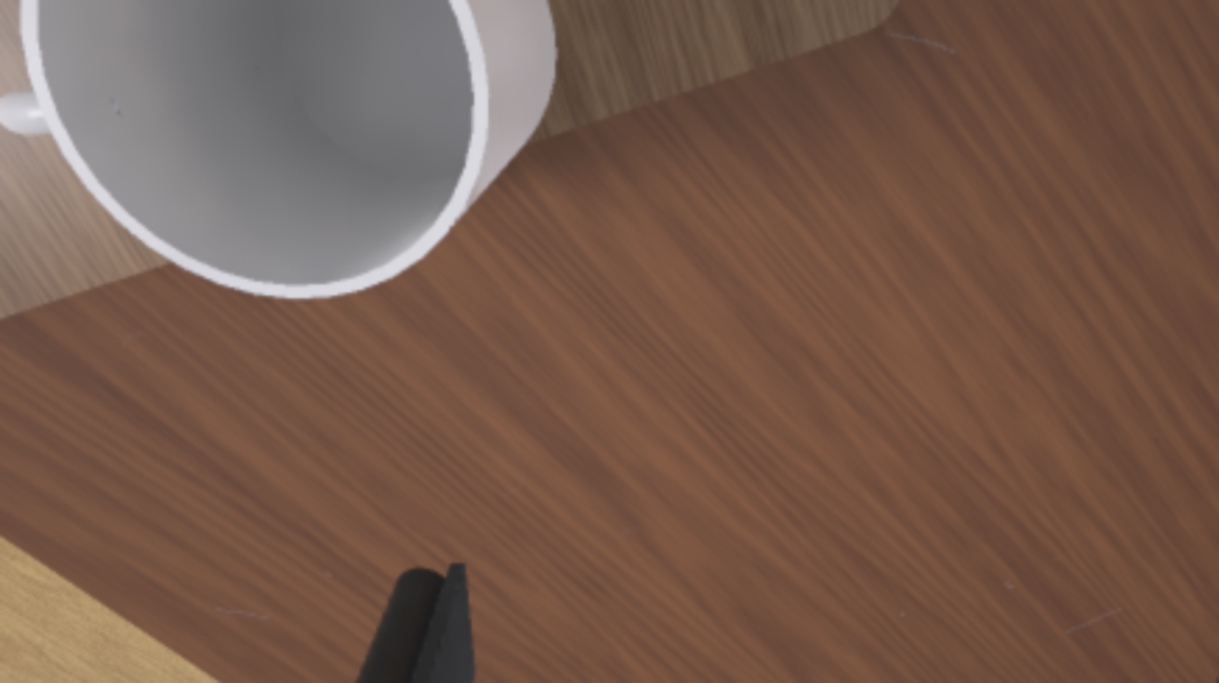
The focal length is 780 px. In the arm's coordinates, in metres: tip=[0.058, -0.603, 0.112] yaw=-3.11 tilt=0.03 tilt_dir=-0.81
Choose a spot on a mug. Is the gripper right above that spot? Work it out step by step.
Mug: pixel (277, 54)
Where the gripper would land: (736, 224)
Gap right in the image: about -0.150 m
Gap up in the image: about 0.054 m
Image right, in the arm's axes = (cos(yaw), sin(yaw)) = (cos(-3.11), sin(-3.11)) = (-1.000, -0.032)
Image up, in the arm's axes = (-sin(yaw), cos(yaw)) = (0.032, -1.000)
Move = gap right * image right + gap up * image up = -0.150 * (-1.000, -0.032) + 0.054 * (0.032, -1.000) = (0.152, -0.049) m
Target = tip + move = (0.058, -0.603) + (0.152, -0.049) = (0.210, -0.652) m
Distance to move = sqrt(0.152^2 + (-0.049)^2) = 0.160 m
Lined up (within 0.02 m)? 0.160 >= 0.02, so no
